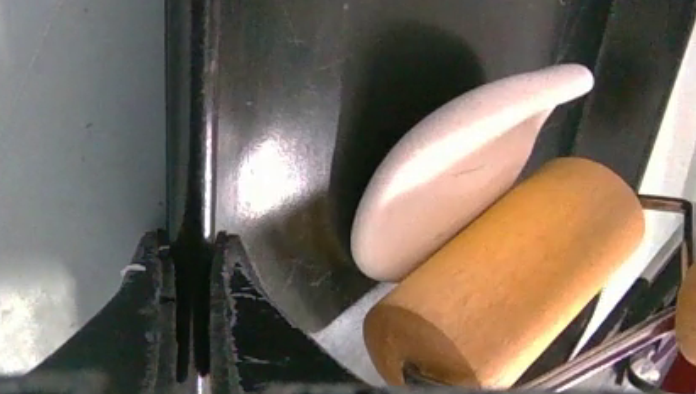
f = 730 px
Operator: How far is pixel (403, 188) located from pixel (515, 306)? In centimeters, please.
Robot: Looks like 4.8cm.
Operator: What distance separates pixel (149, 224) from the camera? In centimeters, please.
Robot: About 14.5cm from the camera.
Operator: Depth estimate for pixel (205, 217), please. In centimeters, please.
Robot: About 13.3cm from the camera.
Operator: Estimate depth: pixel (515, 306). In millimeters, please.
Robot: About 214mm.
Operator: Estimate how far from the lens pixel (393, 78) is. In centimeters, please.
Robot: Around 19.3cm.
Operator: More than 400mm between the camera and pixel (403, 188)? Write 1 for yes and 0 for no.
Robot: 0
